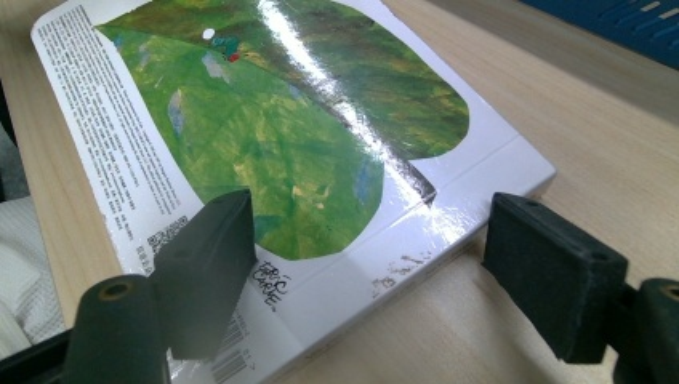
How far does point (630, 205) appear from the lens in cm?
11.1

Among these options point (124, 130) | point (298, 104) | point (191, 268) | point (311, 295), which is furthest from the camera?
point (124, 130)

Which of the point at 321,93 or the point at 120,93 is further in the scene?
the point at 120,93

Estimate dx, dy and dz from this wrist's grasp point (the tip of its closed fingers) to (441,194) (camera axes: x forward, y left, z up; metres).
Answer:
(-0.011, -0.021, 0.008)

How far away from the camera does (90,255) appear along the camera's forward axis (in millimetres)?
141

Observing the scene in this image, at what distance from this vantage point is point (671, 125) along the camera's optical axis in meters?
0.12

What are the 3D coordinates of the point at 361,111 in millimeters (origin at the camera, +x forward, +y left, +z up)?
(127, -8, 30)

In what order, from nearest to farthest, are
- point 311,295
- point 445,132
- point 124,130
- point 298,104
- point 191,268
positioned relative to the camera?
point 191,268, point 311,295, point 445,132, point 298,104, point 124,130

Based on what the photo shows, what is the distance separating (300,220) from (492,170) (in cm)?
5.7

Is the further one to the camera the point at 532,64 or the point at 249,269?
the point at 532,64

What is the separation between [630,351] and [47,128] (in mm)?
246

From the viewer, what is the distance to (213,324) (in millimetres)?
73

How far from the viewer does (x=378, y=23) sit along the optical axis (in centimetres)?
16.4

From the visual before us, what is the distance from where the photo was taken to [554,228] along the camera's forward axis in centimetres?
7.0

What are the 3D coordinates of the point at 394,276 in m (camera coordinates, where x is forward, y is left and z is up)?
(0.091, -0.015, -0.022)

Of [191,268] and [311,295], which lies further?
[311,295]

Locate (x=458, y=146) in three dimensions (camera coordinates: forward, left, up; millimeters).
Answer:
(106, -37, 14)

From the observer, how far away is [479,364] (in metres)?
0.10

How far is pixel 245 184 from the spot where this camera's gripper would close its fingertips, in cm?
4.0

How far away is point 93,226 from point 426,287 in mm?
139

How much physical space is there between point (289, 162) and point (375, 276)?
47mm

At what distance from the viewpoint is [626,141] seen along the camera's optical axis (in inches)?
4.74

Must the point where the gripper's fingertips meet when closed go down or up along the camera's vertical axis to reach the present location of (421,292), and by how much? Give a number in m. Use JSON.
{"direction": "down", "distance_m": 0.023}

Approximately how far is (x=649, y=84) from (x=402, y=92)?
0.301 feet

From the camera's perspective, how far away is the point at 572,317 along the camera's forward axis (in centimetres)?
6.3

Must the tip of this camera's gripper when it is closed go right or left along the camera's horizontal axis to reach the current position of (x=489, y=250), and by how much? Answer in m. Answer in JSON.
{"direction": "right", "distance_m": 0.030}

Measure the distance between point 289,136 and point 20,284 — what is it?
0.21 meters
